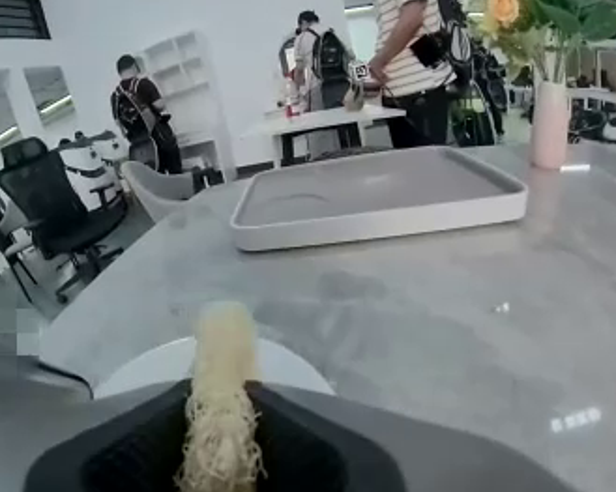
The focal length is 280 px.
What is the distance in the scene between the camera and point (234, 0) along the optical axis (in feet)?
8.256

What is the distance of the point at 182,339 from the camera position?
0.185 meters

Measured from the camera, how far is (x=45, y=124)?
8.488 feet

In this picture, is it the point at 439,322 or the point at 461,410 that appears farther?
the point at 439,322

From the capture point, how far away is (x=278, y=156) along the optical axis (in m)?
3.317

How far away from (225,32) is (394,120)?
2.606 metres

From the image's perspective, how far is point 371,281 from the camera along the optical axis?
0.743 feet

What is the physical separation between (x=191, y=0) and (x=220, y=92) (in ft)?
3.856

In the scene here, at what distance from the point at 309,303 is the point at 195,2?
380.2cm

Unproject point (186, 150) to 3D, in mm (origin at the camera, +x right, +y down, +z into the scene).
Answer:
(-1434, -1184, 3107)

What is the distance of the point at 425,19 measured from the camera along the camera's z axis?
0.995 m

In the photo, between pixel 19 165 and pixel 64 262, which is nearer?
pixel 19 165

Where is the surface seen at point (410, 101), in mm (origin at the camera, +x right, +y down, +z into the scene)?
(465, -602, 1164)

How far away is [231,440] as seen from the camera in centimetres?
7.9

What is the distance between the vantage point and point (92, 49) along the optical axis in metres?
2.472

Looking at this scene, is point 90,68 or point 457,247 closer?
point 457,247

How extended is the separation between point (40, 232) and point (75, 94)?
9.520ft

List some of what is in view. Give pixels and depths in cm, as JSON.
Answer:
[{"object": "straw-coloured scrubber", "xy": [227, 395], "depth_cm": 8.5}]
